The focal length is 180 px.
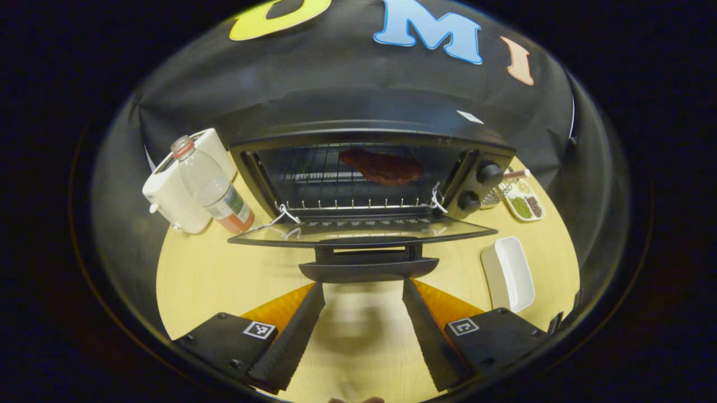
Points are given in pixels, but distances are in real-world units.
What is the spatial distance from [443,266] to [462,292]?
0.197ft

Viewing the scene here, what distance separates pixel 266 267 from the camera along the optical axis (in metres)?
0.232

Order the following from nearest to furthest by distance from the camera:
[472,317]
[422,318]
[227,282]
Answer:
1. [472,317]
2. [422,318]
3. [227,282]

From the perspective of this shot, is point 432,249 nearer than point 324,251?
No

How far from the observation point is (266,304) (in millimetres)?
92

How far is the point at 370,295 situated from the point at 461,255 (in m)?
0.162

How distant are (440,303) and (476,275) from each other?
195 millimetres

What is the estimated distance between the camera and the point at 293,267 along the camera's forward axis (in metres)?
0.234

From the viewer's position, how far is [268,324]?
0.213ft

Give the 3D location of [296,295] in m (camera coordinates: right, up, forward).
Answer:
(-0.046, -0.076, 0.111)

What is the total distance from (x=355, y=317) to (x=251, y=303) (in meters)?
0.155

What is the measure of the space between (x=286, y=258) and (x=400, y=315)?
0.187 meters

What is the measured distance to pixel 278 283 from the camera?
218 millimetres

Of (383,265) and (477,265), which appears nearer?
(383,265)

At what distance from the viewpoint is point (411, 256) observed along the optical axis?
0.410 ft

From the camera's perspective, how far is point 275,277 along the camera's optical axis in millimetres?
223

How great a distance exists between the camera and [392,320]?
18.8 cm

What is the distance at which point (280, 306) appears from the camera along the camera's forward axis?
9.3 centimetres

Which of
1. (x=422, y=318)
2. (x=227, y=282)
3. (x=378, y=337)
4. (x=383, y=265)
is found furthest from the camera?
(x=227, y=282)

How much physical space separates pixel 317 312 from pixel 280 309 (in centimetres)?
3.6

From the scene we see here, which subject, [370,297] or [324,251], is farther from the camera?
[370,297]

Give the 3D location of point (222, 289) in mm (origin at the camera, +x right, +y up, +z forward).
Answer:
(-223, -155, 197)

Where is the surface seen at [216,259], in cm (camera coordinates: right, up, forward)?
(-25.3, -11.0, 23.0)
